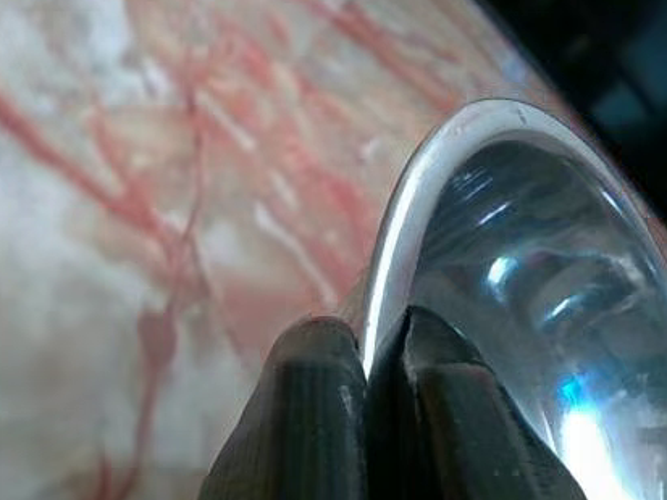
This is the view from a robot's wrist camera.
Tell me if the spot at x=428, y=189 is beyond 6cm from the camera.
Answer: yep
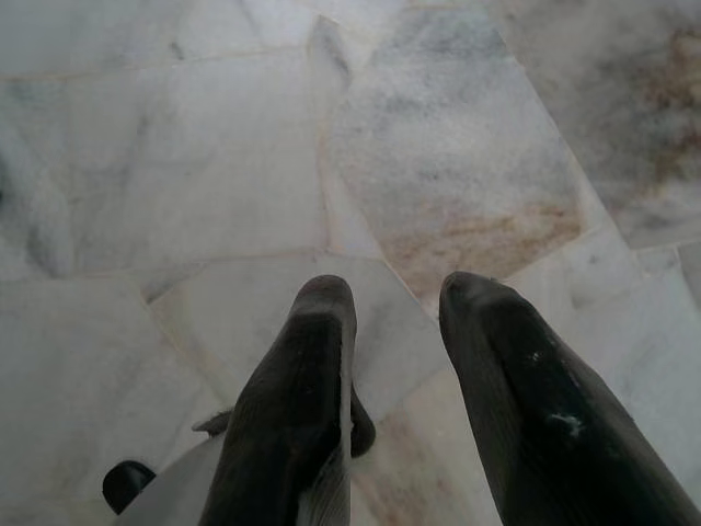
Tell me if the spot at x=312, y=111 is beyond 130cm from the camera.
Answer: nope
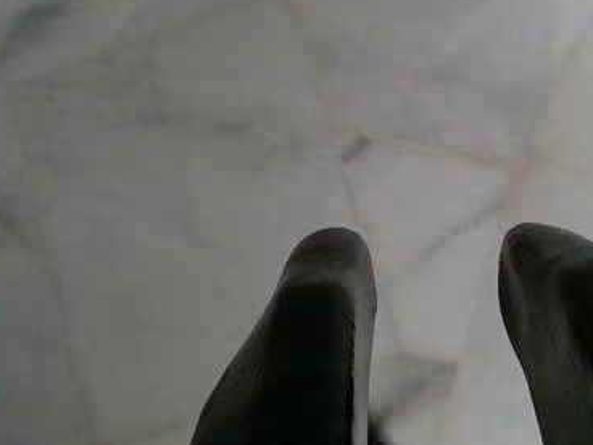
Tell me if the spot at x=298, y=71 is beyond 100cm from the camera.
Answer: nope
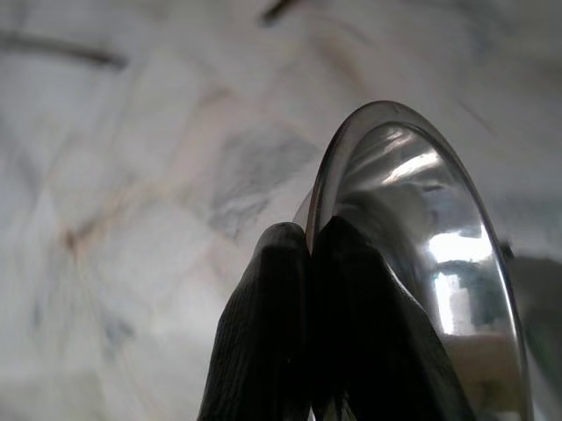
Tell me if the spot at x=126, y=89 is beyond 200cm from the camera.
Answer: nope
